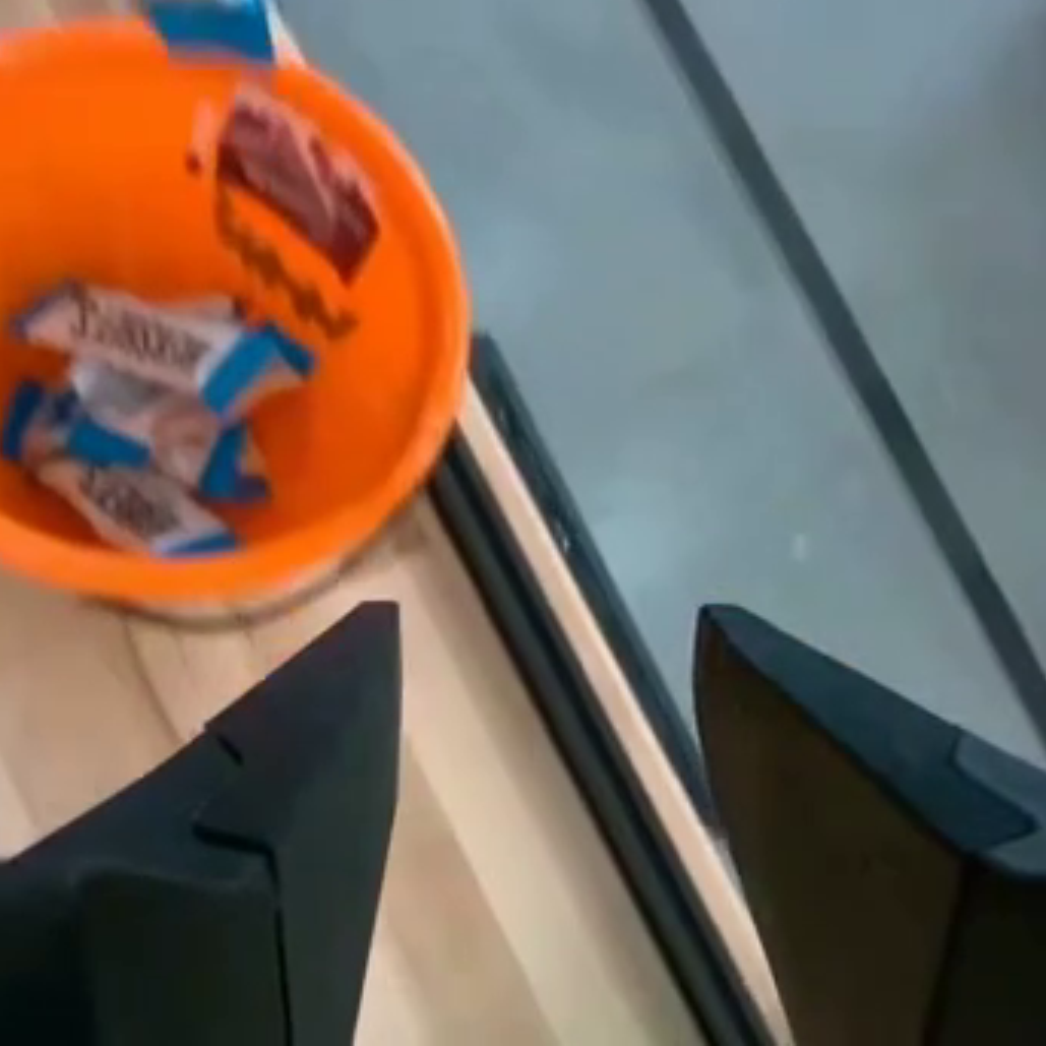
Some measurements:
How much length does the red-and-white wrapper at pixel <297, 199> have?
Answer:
2.3 inches
